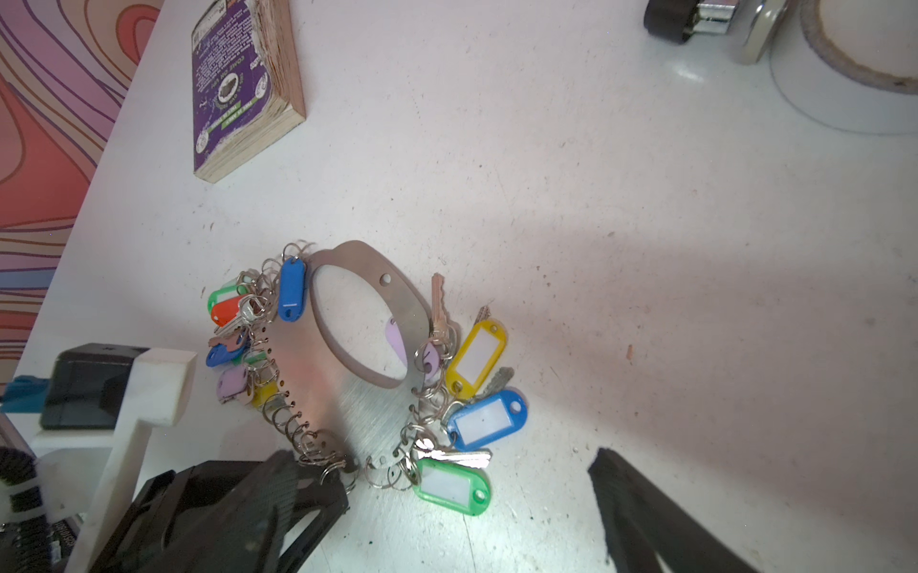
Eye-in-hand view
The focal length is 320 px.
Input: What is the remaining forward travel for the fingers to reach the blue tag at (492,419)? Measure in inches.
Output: Roughly 2.8 inches
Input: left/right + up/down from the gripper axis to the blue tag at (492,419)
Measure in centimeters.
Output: 3.2 centimeters to the right, then 6.0 centimeters down
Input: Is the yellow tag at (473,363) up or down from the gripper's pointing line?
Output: Down
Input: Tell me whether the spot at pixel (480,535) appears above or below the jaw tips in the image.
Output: Below
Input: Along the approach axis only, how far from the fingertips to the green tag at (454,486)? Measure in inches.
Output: Roughly 2.2 inches
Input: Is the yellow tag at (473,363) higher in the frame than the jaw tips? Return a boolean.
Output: True
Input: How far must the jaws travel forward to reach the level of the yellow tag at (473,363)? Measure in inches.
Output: Roughly 3.7 inches
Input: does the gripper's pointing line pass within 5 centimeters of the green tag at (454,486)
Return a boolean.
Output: False
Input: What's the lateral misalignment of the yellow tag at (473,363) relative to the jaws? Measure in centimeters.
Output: 2.2 centimeters to the right
